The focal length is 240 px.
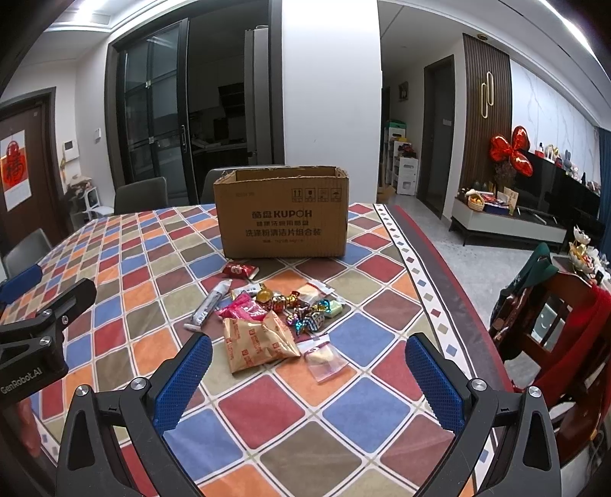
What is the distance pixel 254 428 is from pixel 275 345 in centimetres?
9.6

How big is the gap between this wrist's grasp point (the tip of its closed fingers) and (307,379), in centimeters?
13.8

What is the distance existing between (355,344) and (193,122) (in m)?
4.183

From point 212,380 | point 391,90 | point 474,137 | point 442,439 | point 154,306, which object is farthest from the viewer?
point 391,90

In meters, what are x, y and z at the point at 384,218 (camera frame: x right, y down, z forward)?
(0.208, -0.126, 0.622)

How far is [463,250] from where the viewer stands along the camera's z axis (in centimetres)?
190.2

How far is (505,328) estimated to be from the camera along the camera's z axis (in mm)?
300

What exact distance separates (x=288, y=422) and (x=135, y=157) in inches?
86.24

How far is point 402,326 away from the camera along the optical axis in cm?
29.4

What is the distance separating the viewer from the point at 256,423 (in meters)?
0.189

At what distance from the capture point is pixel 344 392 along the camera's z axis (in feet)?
0.719

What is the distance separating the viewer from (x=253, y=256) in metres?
0.437

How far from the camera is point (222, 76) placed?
2.611 m

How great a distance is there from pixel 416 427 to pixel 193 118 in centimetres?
431.7

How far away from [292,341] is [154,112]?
1.985m

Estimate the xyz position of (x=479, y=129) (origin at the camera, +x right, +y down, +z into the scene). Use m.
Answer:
(1.728, -1.358, 1.634)

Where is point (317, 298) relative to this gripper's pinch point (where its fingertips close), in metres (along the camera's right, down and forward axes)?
(0.011, 0.014, 0.211)

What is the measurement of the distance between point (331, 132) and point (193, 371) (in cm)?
145.4

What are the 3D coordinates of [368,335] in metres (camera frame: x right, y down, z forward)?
(0.076, 0.091, 0.285)

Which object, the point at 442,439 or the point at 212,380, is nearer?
the point at 442,439

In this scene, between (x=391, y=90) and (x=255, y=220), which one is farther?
(x=391, y=90)

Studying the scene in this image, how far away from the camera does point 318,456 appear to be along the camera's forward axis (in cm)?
16.0

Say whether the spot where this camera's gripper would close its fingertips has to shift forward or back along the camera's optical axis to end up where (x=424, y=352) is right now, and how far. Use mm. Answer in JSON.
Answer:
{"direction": "back", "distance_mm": 40}

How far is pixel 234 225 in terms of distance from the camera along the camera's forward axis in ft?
1.313

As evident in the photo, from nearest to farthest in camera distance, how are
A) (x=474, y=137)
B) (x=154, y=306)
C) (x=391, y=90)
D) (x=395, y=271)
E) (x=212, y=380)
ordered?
1. (x=212, y=380)
2. (x=154, y=306)
3. (x=395, y=271)
4. (x=474, y=137)
5. (x=391, y=90)

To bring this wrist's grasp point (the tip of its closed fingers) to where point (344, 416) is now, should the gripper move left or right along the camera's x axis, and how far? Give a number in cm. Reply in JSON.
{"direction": "right", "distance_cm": 3.4}

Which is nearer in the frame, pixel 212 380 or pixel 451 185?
pixel 212 380
